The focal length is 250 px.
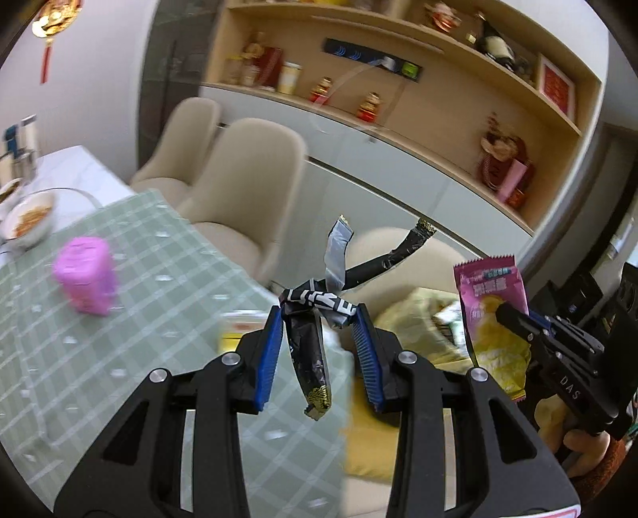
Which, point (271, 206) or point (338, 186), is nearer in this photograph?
point (271, 206)

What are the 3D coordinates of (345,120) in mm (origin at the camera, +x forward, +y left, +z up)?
(796, -104, 483)

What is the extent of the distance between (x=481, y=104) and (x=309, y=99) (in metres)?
0.807

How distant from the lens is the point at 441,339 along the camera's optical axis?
33.1 cm

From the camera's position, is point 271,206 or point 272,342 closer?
point 272,342

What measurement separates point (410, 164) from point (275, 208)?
495 millimetres

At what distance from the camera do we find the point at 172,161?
1026 millimetres

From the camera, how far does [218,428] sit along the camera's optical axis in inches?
1.83

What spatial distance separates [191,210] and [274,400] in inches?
33.89

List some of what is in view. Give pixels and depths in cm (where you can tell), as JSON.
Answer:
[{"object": "table", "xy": [132, 287], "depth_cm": 29.8}, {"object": "bottle", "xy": [495, 43]}]

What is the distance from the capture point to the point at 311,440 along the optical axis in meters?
0.230

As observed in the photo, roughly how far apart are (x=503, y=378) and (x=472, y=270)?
10.0 centimetres

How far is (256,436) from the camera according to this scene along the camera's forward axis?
0.713 feet

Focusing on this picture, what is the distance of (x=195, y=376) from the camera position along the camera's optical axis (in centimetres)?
7.0

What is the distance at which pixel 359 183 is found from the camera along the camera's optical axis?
0.895m

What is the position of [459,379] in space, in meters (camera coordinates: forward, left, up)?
(0.068, -0.050, -0.045)

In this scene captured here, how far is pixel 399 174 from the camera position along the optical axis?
0.806m

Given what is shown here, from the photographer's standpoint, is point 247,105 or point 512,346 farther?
point 247,105
